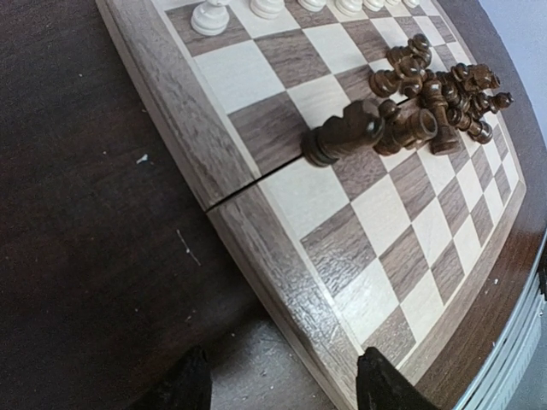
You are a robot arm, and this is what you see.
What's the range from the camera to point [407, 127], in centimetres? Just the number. 11.6
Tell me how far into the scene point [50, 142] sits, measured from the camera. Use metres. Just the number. 0.097
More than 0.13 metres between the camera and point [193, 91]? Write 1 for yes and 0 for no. 0
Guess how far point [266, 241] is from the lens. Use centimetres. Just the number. 10.7
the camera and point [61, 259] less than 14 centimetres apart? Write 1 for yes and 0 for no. 1
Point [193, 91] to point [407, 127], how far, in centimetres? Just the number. 9.2
